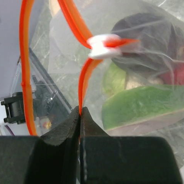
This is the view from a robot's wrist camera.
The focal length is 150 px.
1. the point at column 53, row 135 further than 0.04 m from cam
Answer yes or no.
Yes.
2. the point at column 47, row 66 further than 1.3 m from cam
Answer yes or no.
No.
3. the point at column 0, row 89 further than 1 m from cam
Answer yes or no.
No.
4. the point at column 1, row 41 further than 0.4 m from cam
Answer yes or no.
Yes.
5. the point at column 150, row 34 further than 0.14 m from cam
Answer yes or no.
Yes.
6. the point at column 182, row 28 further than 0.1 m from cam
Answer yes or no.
Yes.
